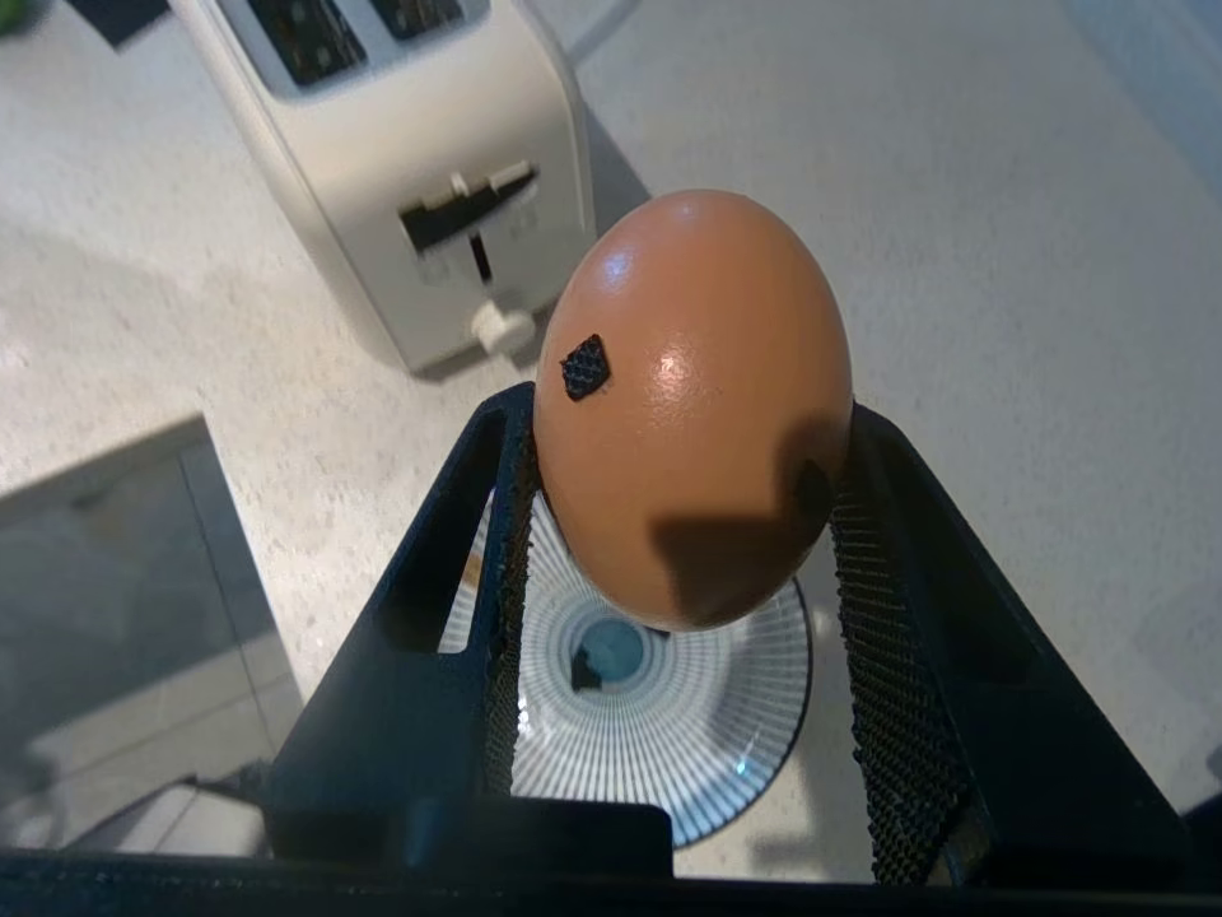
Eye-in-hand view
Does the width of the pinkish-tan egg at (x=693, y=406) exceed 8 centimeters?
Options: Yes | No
No
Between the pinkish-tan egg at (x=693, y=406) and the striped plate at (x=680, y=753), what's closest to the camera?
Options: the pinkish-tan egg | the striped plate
the pinkish-tan egg
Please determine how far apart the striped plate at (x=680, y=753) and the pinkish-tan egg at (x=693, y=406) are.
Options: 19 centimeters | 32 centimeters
32 centimeters
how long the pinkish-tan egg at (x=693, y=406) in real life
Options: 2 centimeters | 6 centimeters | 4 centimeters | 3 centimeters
6 centimeters
